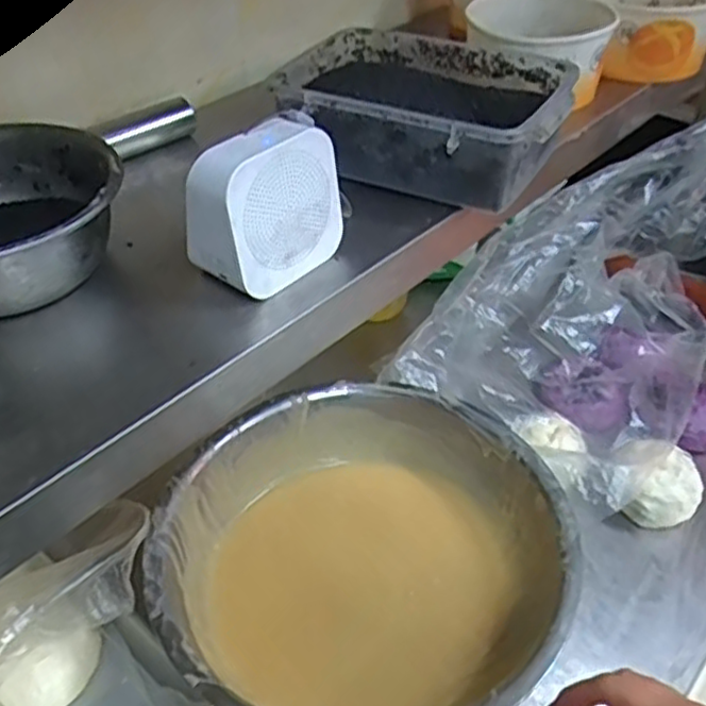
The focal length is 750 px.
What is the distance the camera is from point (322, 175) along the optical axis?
477 millimetres

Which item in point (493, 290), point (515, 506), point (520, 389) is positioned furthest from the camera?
point (493, 290)

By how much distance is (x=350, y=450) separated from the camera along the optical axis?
71.5 cm

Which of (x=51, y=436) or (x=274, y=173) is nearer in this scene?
(x=51, y=436)

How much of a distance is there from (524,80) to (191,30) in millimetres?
310

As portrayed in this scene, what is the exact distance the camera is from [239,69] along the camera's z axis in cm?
73.5

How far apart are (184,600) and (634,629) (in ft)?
1.214

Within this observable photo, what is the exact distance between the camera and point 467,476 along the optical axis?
26.83 inches

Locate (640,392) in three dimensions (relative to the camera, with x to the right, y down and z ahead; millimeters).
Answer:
(285, 40, 741)

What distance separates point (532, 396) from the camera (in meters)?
0.742

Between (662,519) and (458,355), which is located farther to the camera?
(458,355)

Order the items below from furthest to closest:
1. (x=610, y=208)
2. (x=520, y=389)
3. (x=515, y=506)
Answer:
(x=610, y=208)
(x=520, y=389)
(x=515, y=506)

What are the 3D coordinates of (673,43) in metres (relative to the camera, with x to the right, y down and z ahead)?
(0.317, -0.307, 0.740)

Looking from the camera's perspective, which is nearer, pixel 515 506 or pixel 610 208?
pixel 515 506

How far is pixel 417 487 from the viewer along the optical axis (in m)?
0.684

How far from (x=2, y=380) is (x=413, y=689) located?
0.382m

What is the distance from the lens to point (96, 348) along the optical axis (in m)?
0.463

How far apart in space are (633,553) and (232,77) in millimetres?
584

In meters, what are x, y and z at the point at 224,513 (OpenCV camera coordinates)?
(-0.115, 0.143, 0.669)

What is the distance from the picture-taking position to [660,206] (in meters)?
0.957

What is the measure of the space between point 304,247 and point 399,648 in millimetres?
334

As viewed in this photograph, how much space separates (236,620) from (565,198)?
0.584 m

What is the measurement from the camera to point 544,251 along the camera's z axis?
839 mm
